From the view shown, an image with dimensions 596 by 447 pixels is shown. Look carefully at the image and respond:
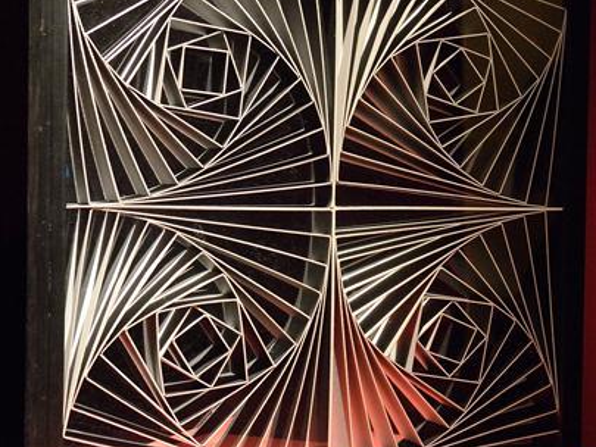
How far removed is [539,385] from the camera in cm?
170

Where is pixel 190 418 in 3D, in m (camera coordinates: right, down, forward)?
(-0.14, 0.25, 1.55)

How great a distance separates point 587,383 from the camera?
398 centimetres

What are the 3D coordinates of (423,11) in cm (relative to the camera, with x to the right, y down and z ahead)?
(17, -29, 163)

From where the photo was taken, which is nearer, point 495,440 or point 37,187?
point 37,187

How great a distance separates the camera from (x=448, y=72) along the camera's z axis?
1690mm

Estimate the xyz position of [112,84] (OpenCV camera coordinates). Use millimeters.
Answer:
(-224, -169, 1486)

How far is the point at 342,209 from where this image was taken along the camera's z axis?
1597mm

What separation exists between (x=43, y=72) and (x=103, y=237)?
208mm

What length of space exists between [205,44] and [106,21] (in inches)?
5.2

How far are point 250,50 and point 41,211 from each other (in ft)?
1.13

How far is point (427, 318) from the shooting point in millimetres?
1668

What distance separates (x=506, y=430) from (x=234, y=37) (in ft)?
2.18

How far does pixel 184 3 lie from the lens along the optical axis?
1529 mm

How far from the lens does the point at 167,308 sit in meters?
1.53

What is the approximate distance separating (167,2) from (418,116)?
37 cm

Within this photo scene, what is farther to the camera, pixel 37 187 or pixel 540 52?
pixel 540 52

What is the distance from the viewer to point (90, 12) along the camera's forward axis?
4.84ft

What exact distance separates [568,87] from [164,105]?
0.58 meters

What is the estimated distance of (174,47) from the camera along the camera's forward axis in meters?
1.53
